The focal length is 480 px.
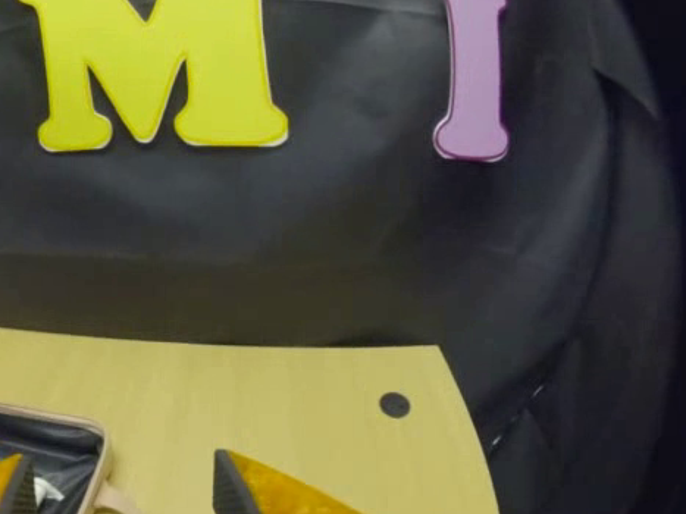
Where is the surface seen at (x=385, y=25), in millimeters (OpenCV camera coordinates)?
(99, -360, 622)

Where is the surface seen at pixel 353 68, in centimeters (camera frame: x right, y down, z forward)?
(4.0, -29.4, 64.5)

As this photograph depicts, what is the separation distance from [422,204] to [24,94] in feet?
2.039

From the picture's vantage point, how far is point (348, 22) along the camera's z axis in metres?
0.614

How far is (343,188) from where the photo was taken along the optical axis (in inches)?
28.14

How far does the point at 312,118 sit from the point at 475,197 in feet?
0.953

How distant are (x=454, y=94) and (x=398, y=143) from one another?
0.415ft

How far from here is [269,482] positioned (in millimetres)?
120

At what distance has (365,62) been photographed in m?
0.642

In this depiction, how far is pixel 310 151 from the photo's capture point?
684 mm

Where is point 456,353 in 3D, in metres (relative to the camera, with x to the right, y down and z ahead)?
(0.226, 0.189, 0.888)

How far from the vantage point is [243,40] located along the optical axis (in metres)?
0.602

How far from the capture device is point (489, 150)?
2.362 feet

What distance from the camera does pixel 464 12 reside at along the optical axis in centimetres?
62.2

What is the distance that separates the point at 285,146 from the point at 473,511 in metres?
0.602

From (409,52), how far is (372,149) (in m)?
0.174

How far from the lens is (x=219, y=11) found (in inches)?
22.71
